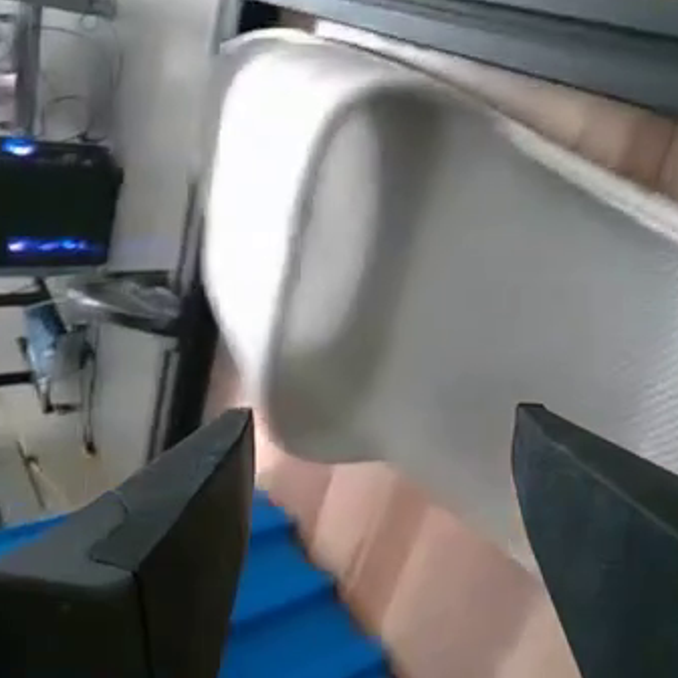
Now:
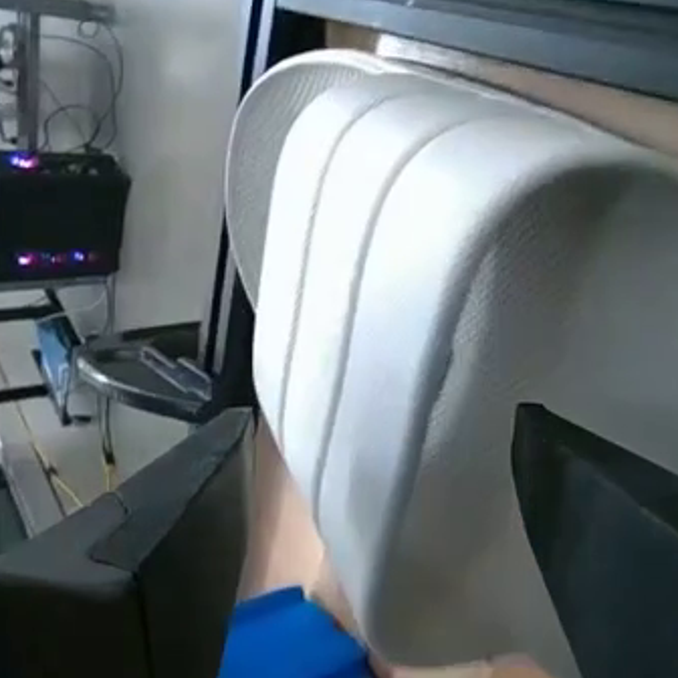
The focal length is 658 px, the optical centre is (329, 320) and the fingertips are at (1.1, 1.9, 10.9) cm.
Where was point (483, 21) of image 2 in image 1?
[383, 9]
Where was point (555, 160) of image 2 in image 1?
[367, 84]
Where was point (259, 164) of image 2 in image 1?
[212, 128]
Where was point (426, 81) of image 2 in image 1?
[334, 49]
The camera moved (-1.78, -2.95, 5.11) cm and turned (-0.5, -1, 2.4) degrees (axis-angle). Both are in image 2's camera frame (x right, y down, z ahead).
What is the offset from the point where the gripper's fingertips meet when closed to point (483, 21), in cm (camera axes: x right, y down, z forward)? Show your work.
Match in image 1: (383, 9)
Lens distortion: small
Without the rotation = (383, 9) rotated by (0.5, 1, -2.4) degrees = (382, -1)
Parallax in x = 382 - 483 = -101 px
Pixels from centre = 382 - 329 = 53 px
Depth = (focal length * move right - pixels from centre * move ahead) / parallax = (658 * (-1.78) - 53 * 5.11) / (-101) = (-1171.24 - 270.83) / (-101) = -1442.07 / (-101) = 14.3 cm
Right of the camera = (x - centre x) * depth / focal length = (483 - 329) * 14.3 / 658 = 3.3 cm
Down from the camera = (y - centre y) * depth / focal length = (21 - 320) * 14.3 / 658 = -6.5 cm
Offset = (right, down, depth) - fingertips = (3.3, -6.5, 14.3) - (1.1, 1.9, 10.9) = (2.2, -8.4, 3.4) cm
Is that point where the fingertips would close? no
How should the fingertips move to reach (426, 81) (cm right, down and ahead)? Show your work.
Match in image 1: (334, 49)
Lens distortion: small
Without the rotation = (334, 49) rotated by (0.5, 1, -2.4) degrees = (334, 42)
Parallax in x = 334 - 426 = -92 px
Pixels from centre = 334 - 329 = 5 px
Depth = (focal length * move right - pixels from centre * move ahead) / parallax = (658 * (-1.78) - 5 * 5.11) / (-92) = (-1171.24 - 25.55) / (-92) = -1196.79 / (-92) = 13.0 cm
Right of the camera = (x - centre x) * depth / focal length = (426 - 329) * 13.0 / 658 = 1.9 cm
Down from the camera = (y - centre y) * depth / focal length = (81 - 320) * 13.0 / 658 = -4.7 cm
Offset = (right, down, depth) - fingertips = (1.9, -4.7, 13.0) - (1.1, 1.9, 10.9) = (0.8, -6.6, 2.1) cm
Is that point where the fingertips would close? no
